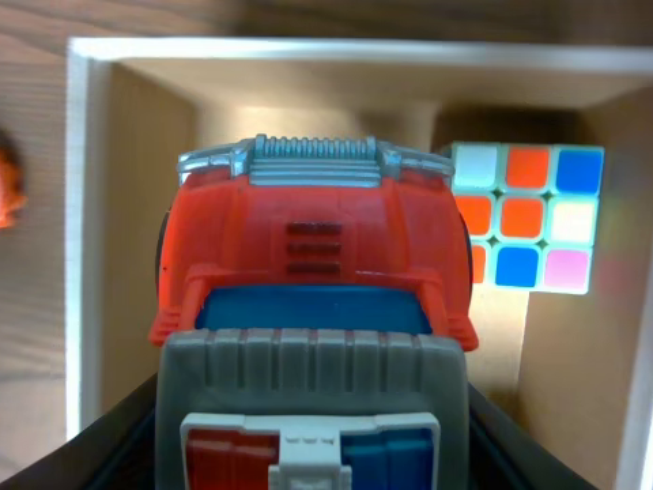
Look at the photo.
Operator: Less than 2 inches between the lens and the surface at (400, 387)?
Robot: no
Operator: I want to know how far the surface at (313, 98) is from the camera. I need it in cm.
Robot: The surface at (313, 98) sits about 21.2 centimeters away.
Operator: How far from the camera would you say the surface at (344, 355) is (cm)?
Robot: Roughly 6.7 centimeters.
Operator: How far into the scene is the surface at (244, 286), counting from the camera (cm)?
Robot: It's 7.8 centimeters away.
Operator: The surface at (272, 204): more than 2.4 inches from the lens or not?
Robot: yes
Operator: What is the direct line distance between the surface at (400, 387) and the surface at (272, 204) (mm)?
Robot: Looks like 38 millimeters.
